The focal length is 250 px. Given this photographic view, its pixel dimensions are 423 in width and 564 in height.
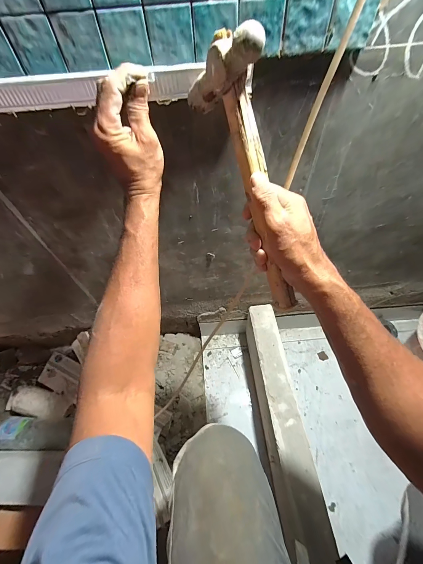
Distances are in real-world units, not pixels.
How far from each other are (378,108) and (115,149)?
0.374m

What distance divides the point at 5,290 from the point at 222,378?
705 millimetres

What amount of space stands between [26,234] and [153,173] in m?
0.370

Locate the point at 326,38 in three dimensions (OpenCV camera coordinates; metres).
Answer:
(0.134, -0.284, 0.291)

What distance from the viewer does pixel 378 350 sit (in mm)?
262

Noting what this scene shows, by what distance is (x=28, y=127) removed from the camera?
0.361 metres

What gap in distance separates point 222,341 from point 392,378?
0.704m

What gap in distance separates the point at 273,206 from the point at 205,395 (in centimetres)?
73.2

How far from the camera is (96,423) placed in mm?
241

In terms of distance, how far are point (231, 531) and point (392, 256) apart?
0.662 m

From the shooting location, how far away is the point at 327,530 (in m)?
0.489

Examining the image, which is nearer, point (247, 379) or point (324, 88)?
point (324, 88)

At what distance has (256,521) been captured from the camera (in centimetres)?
34.0

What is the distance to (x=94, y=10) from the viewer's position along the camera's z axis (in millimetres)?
264

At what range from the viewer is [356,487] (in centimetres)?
68.2

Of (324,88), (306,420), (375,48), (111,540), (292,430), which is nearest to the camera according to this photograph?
(111,540)

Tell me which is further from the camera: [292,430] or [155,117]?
[292,430]

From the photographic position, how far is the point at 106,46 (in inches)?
11.32

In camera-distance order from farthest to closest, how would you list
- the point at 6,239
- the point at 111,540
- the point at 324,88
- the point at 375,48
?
the point at 6,239 > the point at 375,48 > the point at 324,88 > the point at 111,540

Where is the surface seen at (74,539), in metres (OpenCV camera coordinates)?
(-0.091, 0.171, 0.166)

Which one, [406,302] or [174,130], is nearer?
[174,130]

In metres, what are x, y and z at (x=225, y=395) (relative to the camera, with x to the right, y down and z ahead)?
(0.045, 0.376, 0.827)

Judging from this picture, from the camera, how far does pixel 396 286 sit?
2.512ft
